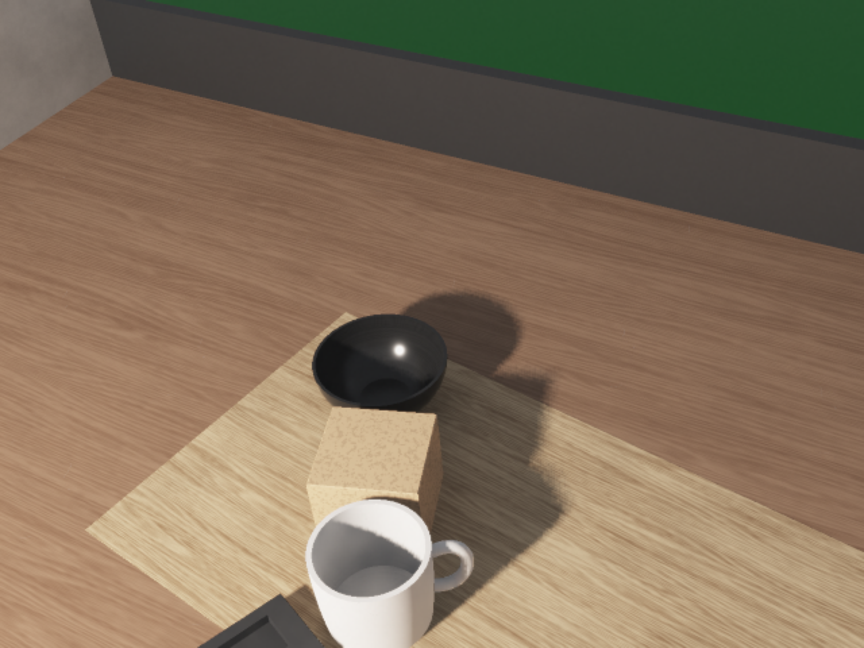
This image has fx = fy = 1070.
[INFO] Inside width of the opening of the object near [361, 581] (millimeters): 83 mm
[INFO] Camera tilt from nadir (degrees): 49 deg
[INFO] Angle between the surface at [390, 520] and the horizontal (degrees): 89 deg
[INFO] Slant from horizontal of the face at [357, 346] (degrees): 64 deg
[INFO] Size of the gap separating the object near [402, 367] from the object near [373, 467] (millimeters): 25 mm
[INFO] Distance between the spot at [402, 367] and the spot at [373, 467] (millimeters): 197 mm
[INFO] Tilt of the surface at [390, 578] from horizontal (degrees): 0 deg
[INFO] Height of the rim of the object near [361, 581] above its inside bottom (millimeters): 72 mm
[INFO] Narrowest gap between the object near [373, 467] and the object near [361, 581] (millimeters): 8 mm
